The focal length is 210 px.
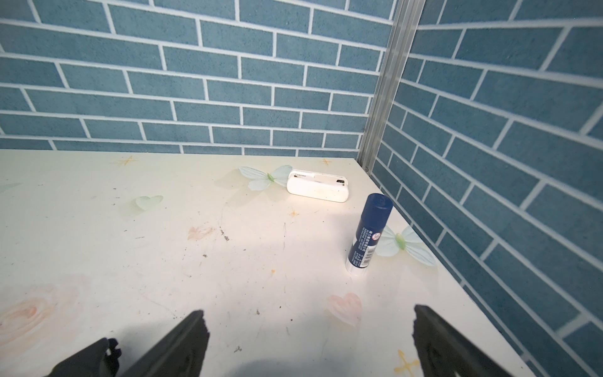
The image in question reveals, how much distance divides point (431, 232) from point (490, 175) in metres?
0.128

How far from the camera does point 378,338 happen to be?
0.659 ft

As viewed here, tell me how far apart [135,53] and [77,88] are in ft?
0.378

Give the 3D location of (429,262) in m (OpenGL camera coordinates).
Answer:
(0.169, -0.084, -0.287)

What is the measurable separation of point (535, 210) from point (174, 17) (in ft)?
1.820

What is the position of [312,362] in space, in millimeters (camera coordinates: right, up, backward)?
(6, -131, -178)

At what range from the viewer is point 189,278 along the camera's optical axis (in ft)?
0.728

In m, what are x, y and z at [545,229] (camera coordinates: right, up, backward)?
(0.263, -0.034, -0.230)

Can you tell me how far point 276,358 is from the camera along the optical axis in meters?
0.177

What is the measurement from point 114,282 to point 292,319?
0.589ft

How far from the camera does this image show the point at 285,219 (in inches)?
12.41

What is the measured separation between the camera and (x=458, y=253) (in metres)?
0.326

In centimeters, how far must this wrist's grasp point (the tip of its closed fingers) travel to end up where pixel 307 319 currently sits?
12.7

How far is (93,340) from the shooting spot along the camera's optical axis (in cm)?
17.1

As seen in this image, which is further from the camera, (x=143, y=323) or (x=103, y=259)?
(x=103, y=259)

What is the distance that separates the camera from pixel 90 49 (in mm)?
335

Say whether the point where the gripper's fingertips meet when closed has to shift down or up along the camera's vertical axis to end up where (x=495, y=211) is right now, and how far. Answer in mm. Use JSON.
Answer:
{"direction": "up", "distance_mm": 32}

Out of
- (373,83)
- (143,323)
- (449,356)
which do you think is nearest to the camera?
(449,356)

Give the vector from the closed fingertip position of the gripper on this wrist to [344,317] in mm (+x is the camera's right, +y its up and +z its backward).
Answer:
(39, -63, -117)

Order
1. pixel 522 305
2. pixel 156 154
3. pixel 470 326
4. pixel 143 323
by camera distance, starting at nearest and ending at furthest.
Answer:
pixel 143 323 < pixel 470 326 < pixel 522 305 < pixel 156 154

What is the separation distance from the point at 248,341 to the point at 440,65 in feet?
1.503

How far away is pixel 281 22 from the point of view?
374 millimetres

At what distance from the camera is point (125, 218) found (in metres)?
0.276

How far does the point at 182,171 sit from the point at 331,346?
34.8cm

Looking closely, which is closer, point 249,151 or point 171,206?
point 171,206

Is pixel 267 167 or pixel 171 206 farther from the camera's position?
pixel 267 167

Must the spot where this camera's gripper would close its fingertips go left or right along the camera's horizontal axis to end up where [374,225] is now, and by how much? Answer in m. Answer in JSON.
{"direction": "right", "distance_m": 0.069}
